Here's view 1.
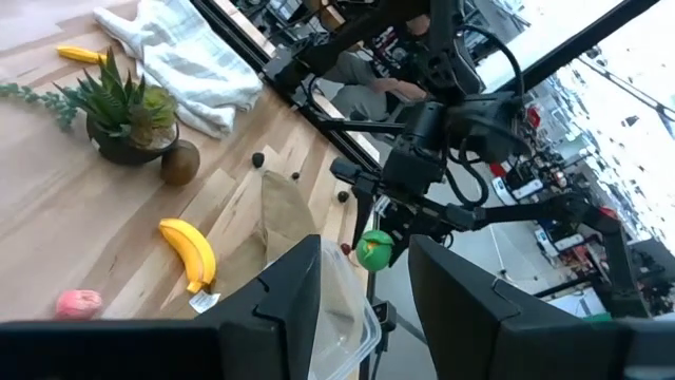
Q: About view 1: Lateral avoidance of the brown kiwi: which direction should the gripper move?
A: right
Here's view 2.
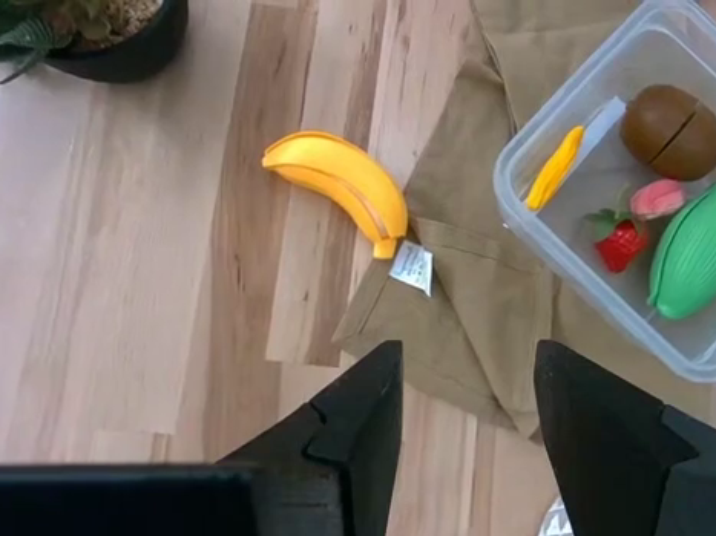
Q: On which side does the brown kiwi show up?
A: right
